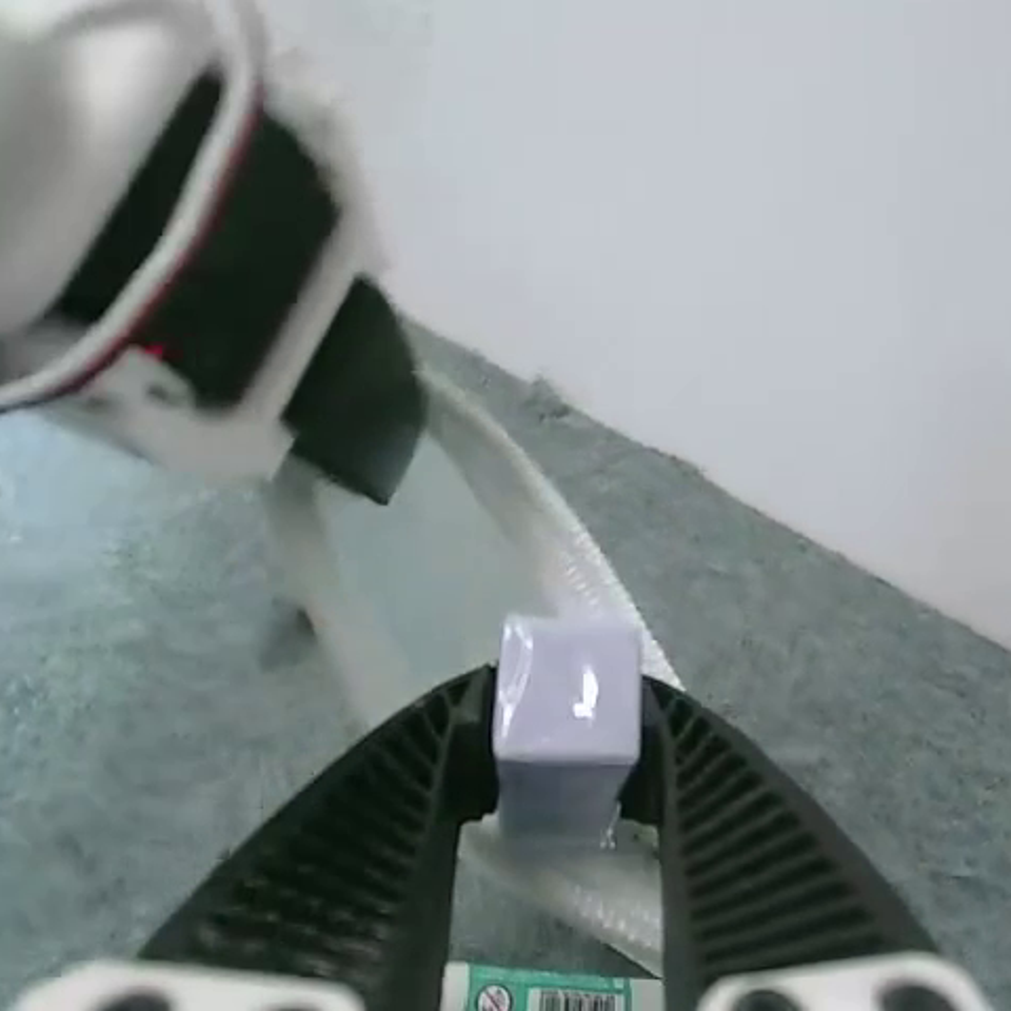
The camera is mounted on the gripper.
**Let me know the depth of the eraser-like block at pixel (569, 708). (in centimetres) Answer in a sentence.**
Relative to the camera, the eraser-like block at pixel (569, 708) sits at a depth of 11.4 centimetres.

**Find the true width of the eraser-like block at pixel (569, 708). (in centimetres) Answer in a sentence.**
The width across the eraser-like block at pixel (569, 708) works out to 1.7 centimetres.

